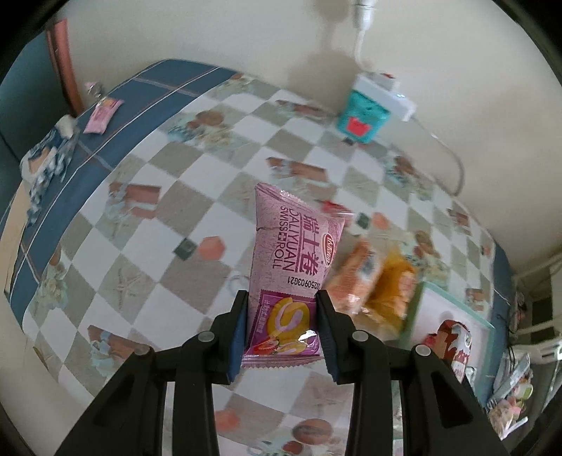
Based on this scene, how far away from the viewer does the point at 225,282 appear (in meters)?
0.227

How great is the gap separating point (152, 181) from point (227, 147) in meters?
0.120

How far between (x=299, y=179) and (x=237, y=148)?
104 millimetres

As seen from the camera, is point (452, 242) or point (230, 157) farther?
point (452, 242)

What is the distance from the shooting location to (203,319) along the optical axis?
208 mm

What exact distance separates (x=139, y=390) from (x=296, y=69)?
0.513 m

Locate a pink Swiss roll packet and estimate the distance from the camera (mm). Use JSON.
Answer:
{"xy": [293, 263], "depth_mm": 105}

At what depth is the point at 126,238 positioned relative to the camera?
217mm

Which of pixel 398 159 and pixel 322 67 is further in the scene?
pixel 398 159

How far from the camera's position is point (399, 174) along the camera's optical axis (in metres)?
0.361

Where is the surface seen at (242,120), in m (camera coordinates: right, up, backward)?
(-0.064, 0.208, -0.325)

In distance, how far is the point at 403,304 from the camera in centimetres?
21.5

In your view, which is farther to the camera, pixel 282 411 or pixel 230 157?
pixel 230 157

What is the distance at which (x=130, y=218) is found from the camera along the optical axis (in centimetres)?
22.7

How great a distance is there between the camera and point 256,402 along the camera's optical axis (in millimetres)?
184

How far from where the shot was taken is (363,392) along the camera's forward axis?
1.89 inches

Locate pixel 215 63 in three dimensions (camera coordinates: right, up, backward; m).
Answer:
(-0.162, 0.447, -0.387)

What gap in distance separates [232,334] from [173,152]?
29.5 cm
